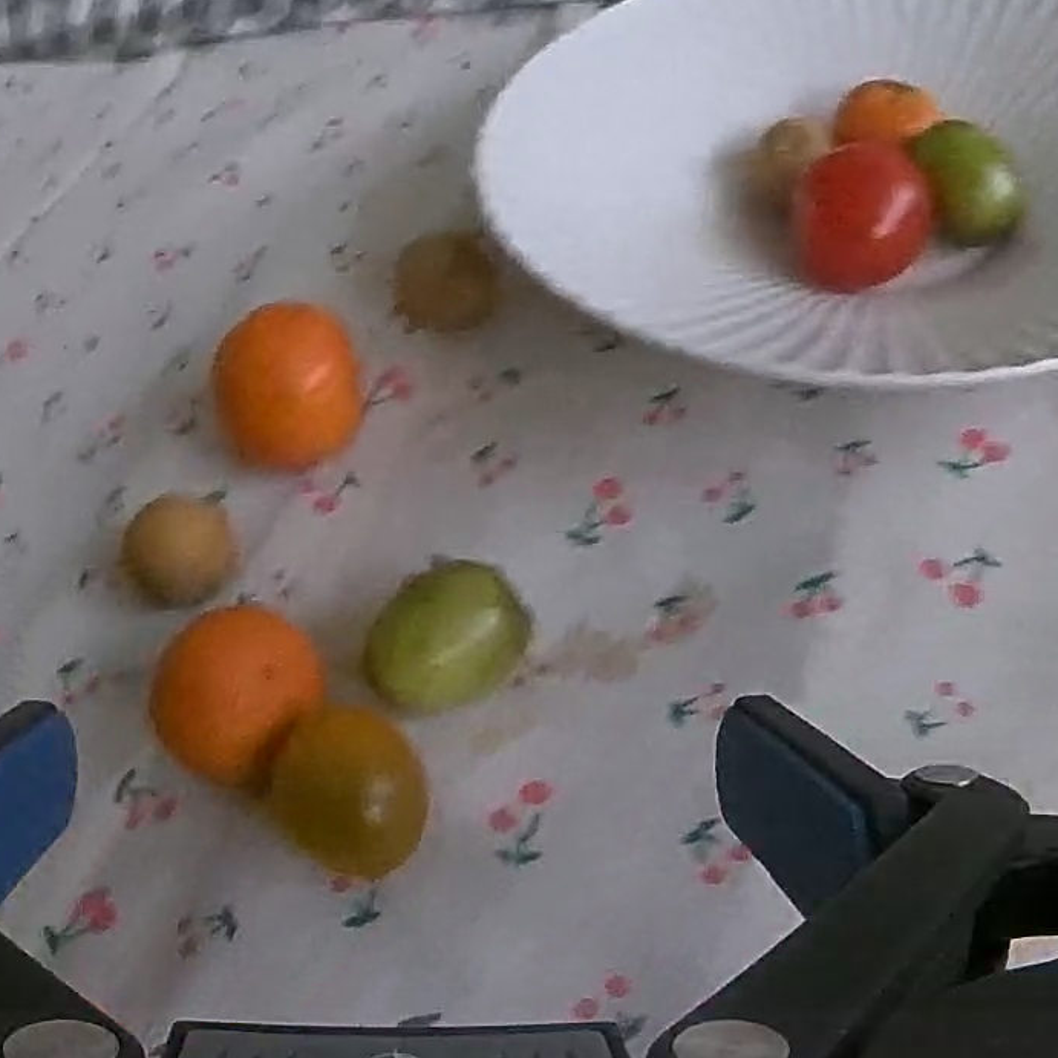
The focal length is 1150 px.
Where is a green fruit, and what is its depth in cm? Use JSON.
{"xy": [452, 636], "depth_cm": 22.0}
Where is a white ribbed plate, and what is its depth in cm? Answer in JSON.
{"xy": [605, 166], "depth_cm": 31.4}
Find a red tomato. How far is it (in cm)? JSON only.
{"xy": [859, 213], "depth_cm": 26.3}
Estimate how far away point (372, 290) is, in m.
0.339
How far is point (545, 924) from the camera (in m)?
0.189
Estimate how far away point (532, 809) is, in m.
0.208
